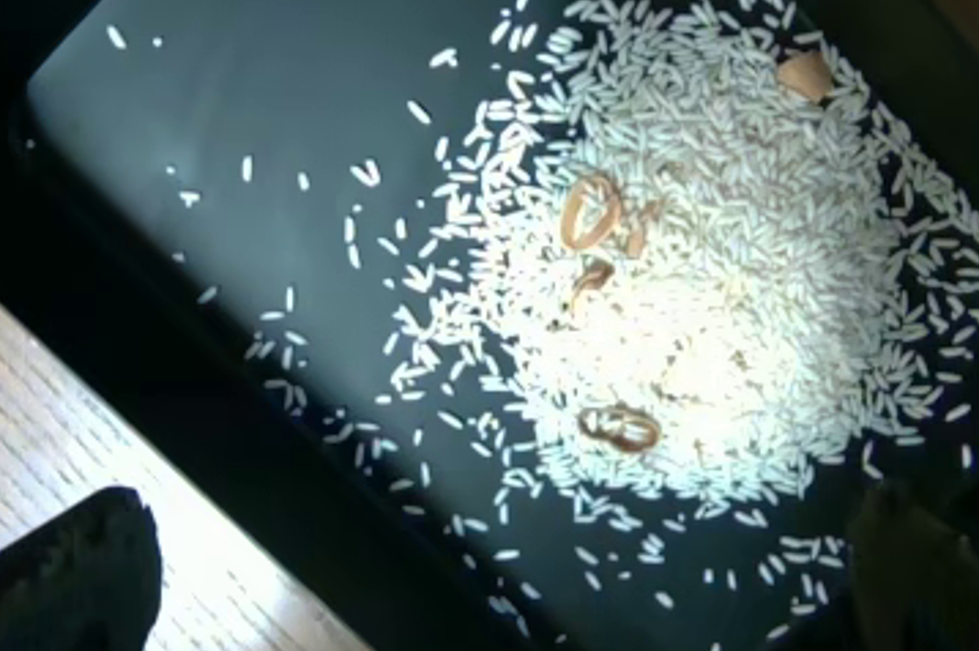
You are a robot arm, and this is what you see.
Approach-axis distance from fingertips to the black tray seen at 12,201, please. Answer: It's 0.126 m.
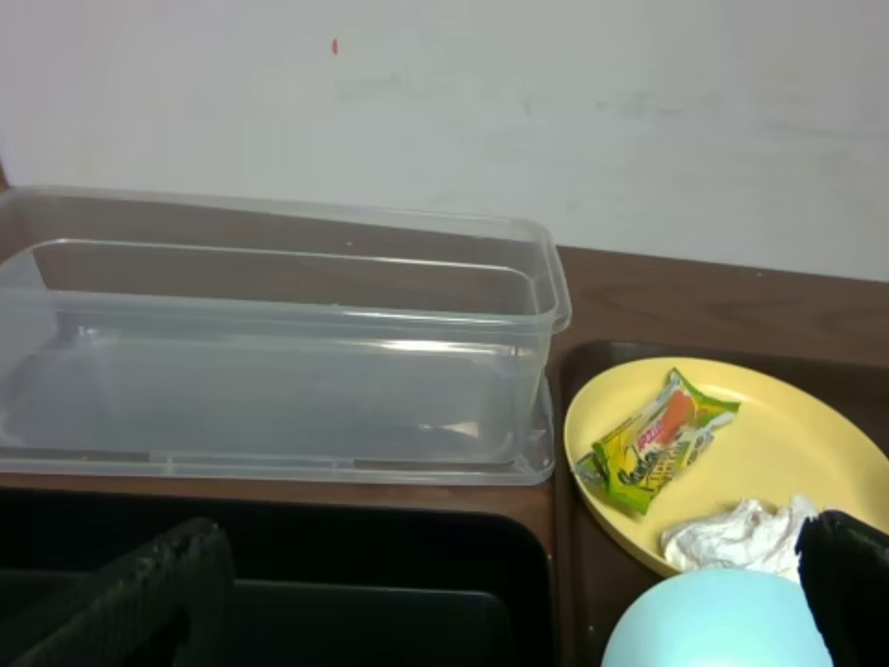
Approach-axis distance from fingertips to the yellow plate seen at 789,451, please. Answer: It's 0.228 m.
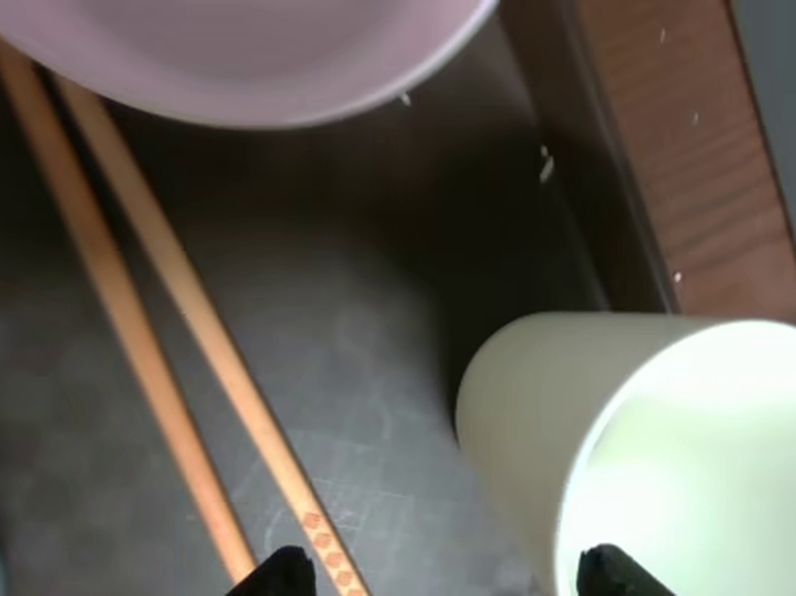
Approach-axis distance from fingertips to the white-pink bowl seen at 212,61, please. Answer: It's 0.094 m.
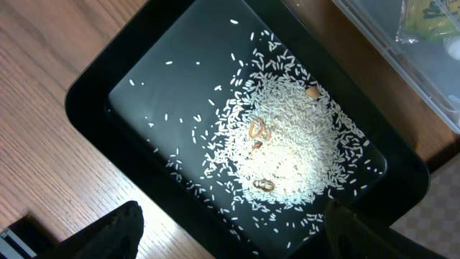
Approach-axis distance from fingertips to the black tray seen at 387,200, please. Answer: It's 0.096 m.
